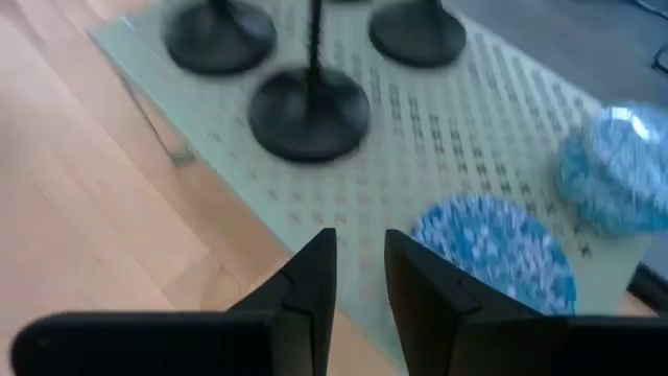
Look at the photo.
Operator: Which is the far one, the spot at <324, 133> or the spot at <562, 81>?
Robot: As for the spot at <324, 133> and the spot at <562, 81>, the farther away is the spot at <562, 81>.
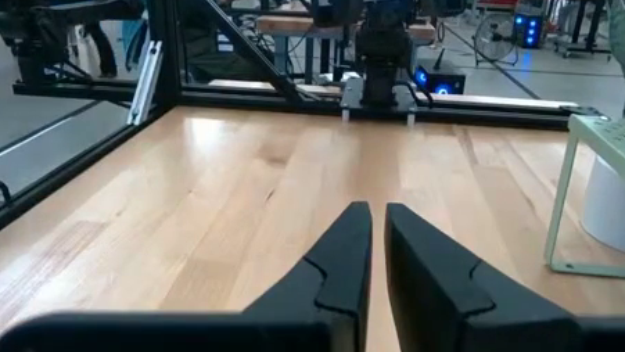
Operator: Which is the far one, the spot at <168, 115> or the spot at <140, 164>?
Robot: As for the spot at <168, 115> and the spot at <140, 164>, the farther away is the spot at <168, 115>.
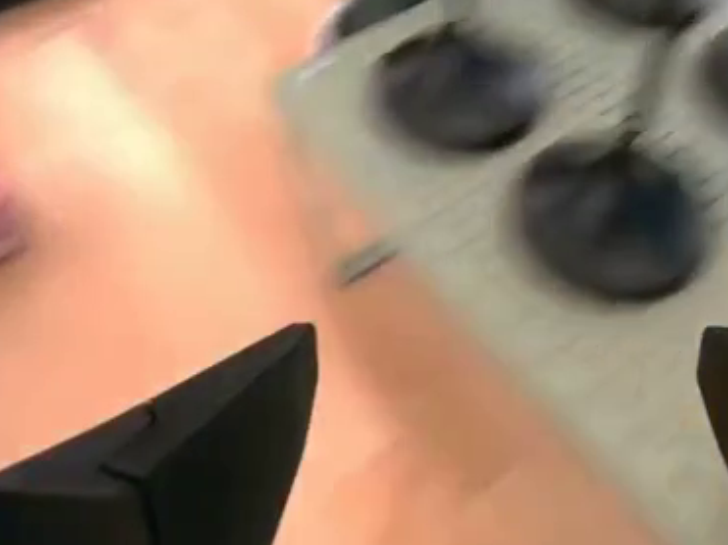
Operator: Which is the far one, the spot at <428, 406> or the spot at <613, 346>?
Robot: As for the spot at <428, 406> and the spot at <613, 346>, the farther away is the spot at <428, 406>.
